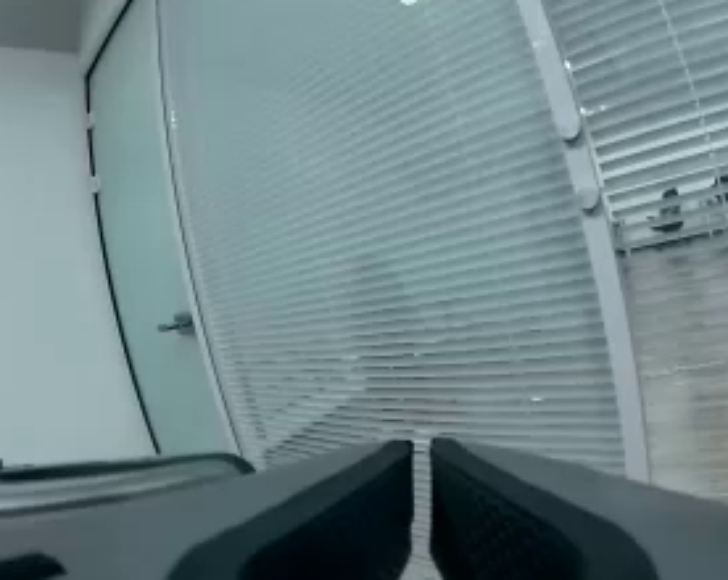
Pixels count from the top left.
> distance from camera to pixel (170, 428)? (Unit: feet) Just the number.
6.4
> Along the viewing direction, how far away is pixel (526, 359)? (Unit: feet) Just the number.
2.3
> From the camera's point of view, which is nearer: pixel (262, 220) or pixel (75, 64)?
pixel (262, 220)
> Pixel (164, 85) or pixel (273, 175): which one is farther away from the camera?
pixel (164, 85)
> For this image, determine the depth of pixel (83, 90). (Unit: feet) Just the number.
6.7
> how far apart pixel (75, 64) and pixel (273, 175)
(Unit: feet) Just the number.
7.1
